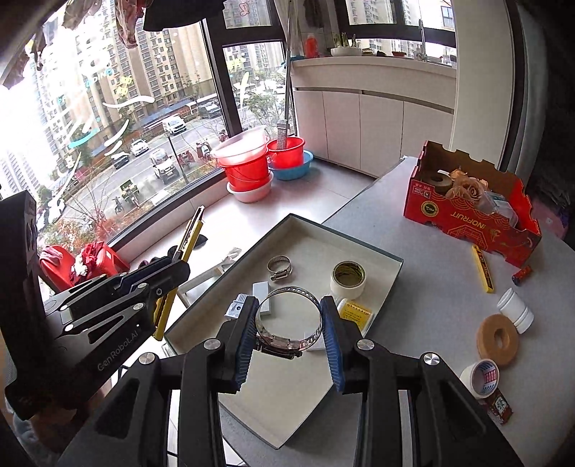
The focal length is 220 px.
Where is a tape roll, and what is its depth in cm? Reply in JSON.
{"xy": [348, 274], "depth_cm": 30.8}
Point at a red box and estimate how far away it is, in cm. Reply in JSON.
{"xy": [456, 216], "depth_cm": 30.5}
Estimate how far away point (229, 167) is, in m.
1.252
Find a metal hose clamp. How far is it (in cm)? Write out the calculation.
Location: (276, 273)
Edge pixels: (268, 270), (291, 264)
Span in the image = √((291 − 268)² + (270 − 264)²) = 24 px
True span ≈ 3.7 cm
Depth = focal length × true span ÷ span in the image = 220 × 3.7 ÷ 24 = 33.9 cm
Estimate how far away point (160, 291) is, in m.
0.134
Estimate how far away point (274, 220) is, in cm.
127.5
